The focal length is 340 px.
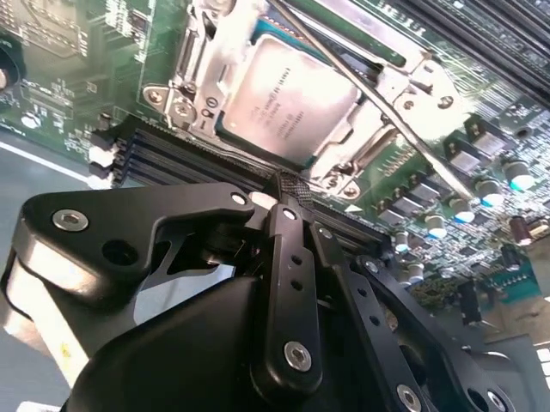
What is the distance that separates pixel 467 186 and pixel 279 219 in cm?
8.6

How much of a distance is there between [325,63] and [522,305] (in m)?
0.17

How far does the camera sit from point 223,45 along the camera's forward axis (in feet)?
0.36

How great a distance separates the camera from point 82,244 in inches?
2.61

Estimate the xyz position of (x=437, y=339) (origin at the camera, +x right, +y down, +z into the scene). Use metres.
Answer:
(0.046, 0.038, 0.095)

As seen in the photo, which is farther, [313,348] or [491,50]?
[491,50]

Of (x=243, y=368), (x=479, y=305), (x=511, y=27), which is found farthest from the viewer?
(x=479, y=305)

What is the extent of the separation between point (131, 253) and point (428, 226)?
0.447 ft

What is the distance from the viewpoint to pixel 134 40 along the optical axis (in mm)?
120

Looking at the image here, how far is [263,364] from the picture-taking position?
6.0 cm

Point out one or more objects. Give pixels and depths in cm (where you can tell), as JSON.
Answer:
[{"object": "closed cpu cover", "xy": [206, 51], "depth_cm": 11.1}, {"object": "locking lever", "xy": [405, 130]}]

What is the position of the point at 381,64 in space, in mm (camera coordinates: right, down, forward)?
(34, -45, 108)

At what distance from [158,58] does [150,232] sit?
0.08 metres

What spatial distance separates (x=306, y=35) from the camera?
0.335 feet

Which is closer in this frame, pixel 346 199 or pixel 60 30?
pixel 60 30

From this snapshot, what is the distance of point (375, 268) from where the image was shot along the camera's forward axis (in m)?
0.12

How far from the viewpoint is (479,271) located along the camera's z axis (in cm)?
18.7

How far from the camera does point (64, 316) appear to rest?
6.2 cm
